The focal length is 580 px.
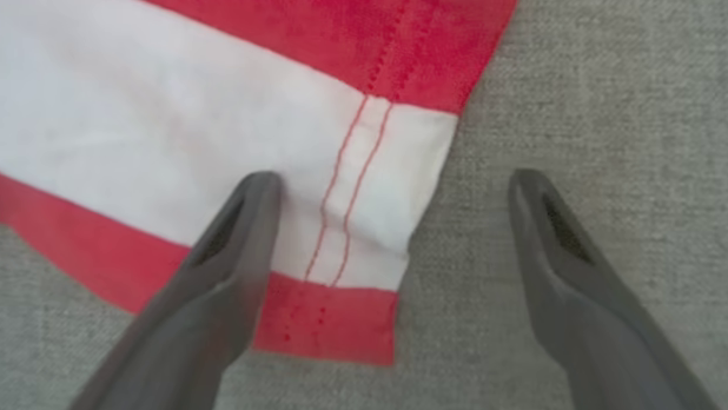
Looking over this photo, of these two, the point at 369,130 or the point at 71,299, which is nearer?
the point at 369,130

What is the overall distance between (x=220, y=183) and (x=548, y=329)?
0.061 m

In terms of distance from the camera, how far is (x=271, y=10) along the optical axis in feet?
0.335

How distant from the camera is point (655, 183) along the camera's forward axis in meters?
0.091

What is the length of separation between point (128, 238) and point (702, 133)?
0.339 ft

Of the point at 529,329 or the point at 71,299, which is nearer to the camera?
the point at 529,329

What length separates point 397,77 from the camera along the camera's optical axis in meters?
0.097

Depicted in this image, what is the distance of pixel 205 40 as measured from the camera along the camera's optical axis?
4.16 inches

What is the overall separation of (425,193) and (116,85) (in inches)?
2.40

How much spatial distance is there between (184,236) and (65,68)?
0.040 m

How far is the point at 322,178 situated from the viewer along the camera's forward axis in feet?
0.330

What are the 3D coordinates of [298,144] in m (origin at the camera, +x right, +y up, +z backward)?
(-0.011, 0.011, -0.101)

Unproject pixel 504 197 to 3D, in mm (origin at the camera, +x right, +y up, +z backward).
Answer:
(24, 1, -98)

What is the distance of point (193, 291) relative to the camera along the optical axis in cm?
8.3

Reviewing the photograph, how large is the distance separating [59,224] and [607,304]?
0.100m

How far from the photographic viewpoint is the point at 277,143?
4.04 inches

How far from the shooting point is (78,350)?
0.387 ft

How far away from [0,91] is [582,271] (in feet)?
0.368

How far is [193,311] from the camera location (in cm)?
8.0

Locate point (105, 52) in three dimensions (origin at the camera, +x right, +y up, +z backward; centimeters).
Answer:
(-4.9, 2.9, -11.0)

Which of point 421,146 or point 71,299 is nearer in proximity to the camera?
point 421,146
